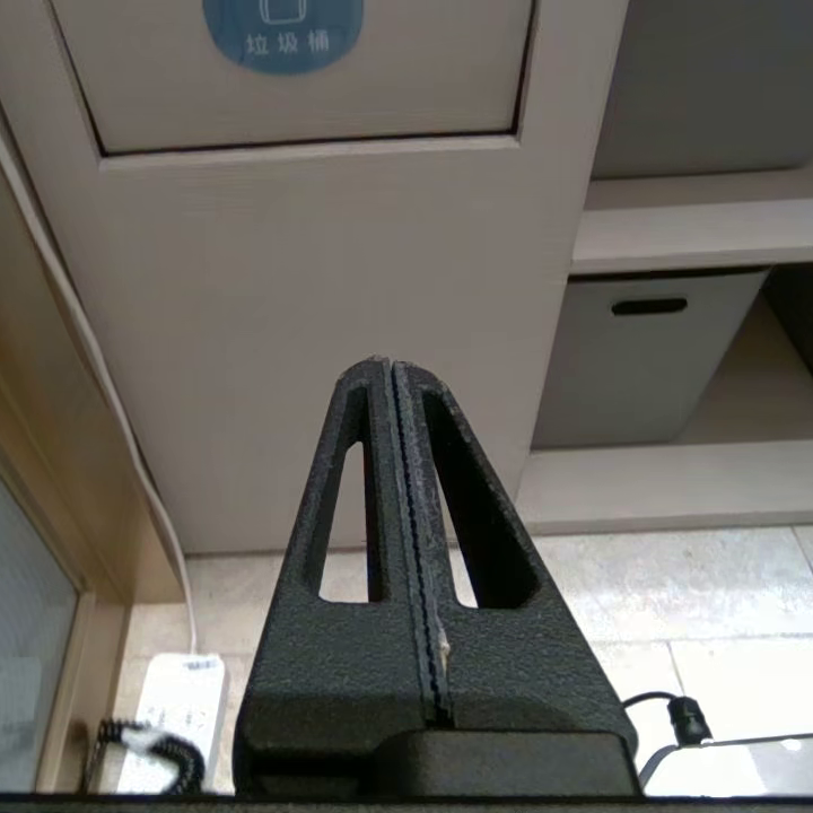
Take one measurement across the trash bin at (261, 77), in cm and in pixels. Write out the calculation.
True span ≈ 29.2 cm
Opposite edges: (75, 77), (521, 77)
Span in pixels = 521 - 75 = 446 px
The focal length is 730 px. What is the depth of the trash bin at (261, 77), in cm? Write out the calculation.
Depth = focal length · true span / span in pixels = 730 · 29.2 / 446 = 47.8 cm
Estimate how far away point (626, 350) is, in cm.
81.4
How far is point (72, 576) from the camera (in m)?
0.80
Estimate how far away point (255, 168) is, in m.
0.52
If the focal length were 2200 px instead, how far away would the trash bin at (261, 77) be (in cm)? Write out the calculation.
Depth = focal length · true span / span in pixels = 2200 · 29.2 / 446 = 144.0 cm
